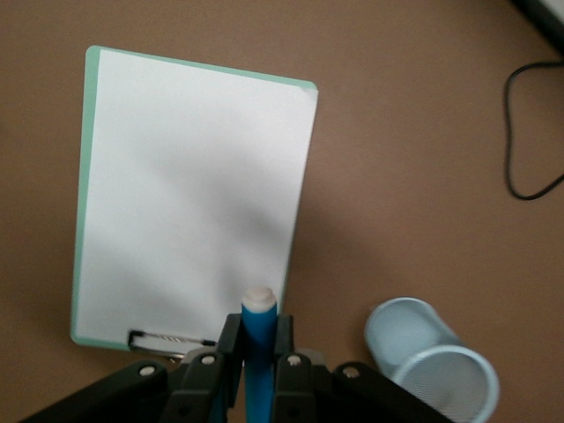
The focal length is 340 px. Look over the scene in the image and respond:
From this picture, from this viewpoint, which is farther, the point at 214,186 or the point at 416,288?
the point at 416,288

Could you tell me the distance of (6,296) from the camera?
1.186 ft

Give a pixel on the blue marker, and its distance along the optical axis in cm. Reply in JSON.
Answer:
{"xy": [261, 330], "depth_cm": 14.8}

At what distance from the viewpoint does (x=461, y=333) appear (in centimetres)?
37.4

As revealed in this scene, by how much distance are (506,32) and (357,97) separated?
0.501ft

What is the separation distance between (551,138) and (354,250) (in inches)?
8.89

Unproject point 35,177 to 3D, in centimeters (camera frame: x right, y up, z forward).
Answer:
(-25.0, 3.6, 34.0)

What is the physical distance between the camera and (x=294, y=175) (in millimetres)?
341

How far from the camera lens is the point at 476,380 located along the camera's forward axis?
299mm

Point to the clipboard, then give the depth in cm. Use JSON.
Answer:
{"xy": [194, 194], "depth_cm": 34.4}

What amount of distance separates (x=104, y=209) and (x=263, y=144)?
6.91 inches

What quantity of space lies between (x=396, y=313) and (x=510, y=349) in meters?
0.154

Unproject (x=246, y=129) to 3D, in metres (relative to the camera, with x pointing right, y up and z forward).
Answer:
(-0.037, 0.082, 0.333)

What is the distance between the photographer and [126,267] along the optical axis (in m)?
0.356

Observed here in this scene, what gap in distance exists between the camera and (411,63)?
32.5 cm

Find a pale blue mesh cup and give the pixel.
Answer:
[437, 356]

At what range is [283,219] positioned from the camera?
349 mm

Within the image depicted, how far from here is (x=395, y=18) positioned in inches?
12.54

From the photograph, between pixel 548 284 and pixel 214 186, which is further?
pixel 548 284
